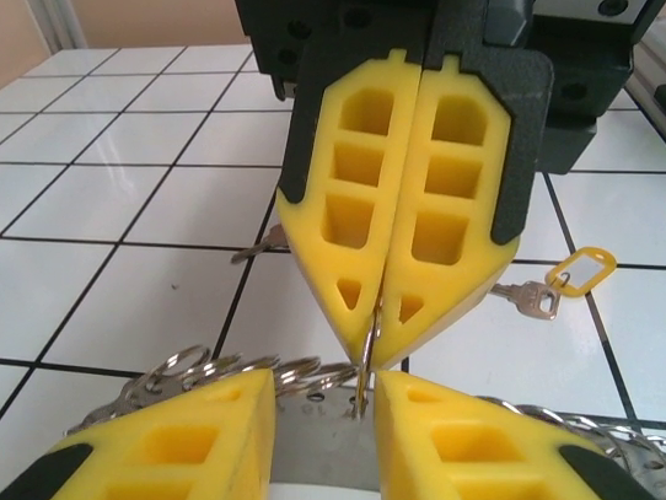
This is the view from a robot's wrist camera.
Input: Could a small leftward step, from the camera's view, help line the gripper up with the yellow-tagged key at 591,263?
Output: No
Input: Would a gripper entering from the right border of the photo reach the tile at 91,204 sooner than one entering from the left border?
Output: No
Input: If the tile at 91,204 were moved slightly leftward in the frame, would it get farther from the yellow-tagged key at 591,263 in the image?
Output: Yes
